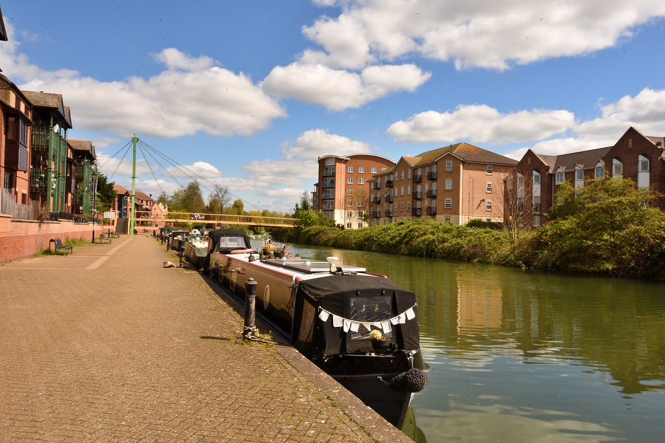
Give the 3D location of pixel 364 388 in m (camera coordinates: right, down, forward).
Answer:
(0.43, 2.21, 6.39)

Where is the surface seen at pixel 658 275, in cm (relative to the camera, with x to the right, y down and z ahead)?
(1619, 271, 2397)

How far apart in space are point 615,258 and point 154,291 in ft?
77.2

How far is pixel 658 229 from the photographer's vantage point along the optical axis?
24.4m

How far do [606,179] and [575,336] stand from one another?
19115 mm

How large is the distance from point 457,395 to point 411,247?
36.3 metres

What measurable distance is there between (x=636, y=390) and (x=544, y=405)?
79.1 inches

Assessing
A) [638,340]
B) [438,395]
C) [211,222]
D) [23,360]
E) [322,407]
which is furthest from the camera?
[211,222]

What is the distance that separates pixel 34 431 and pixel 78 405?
613mm

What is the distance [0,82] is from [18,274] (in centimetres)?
2035

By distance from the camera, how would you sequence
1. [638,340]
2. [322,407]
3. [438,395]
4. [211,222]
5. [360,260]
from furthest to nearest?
1. [211,222]
2. [360,260]
3. [638,340]
4. [438,395]
5. [322,407]

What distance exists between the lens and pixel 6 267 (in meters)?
15.8

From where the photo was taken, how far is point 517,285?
21.3 metres

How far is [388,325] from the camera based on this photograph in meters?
6.55

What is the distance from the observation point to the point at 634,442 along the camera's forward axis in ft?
19.1

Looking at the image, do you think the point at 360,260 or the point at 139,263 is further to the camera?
the point at 360,260

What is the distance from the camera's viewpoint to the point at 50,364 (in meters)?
5.70

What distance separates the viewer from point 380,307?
6.57 metres

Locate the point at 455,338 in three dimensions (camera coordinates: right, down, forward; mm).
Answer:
(2798, 2657, 10961)

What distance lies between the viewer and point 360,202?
7862cm

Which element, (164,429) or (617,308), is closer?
(164,429)

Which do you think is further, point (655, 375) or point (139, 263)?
point (139, 263)

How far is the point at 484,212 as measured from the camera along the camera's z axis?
194 feet
